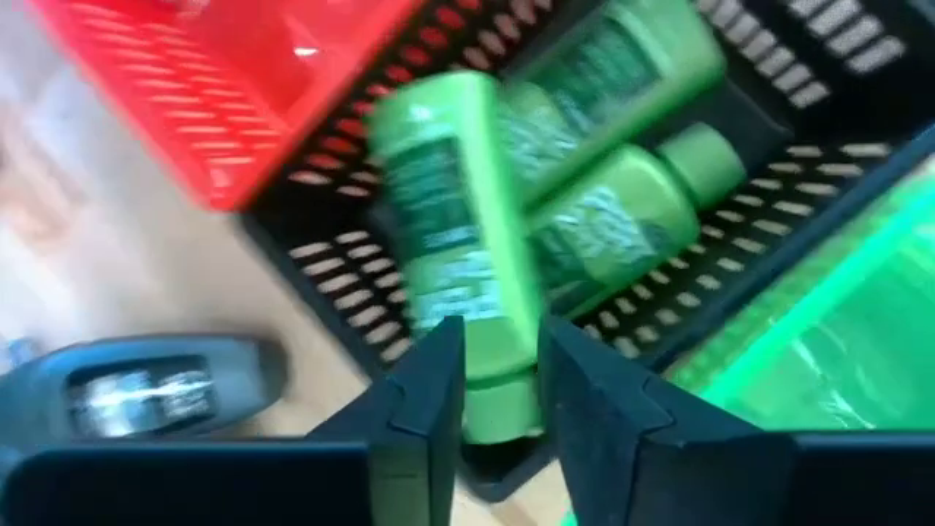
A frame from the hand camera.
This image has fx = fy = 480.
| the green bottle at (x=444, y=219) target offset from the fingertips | 16 millimeters to the left, 22 millimeters up and 23 millimeters forward |
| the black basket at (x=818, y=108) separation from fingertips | 114 millimeters |
